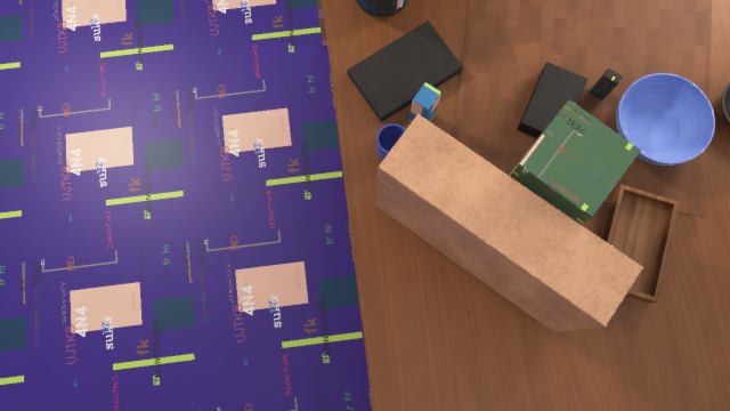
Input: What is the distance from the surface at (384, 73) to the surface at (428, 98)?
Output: ~10 cm
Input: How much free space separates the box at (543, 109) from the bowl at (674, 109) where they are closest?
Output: ~4 cm
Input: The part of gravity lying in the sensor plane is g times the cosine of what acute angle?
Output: ~77 deg
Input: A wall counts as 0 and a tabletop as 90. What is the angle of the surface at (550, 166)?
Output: ~90 deg
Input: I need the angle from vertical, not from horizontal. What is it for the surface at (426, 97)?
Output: ~90 deg
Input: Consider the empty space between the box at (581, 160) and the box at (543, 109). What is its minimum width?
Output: ~3 cm
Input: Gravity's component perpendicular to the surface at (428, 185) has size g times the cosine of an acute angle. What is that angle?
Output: ~0 deg
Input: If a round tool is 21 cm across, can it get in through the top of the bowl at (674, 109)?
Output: Nope
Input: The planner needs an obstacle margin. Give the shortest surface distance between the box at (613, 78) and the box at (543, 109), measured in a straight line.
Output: ~1 cm
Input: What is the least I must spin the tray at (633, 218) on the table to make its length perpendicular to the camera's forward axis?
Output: ~72 deg
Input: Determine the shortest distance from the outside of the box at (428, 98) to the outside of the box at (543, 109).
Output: ~10 cm
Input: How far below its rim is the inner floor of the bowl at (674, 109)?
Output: ~4 cm
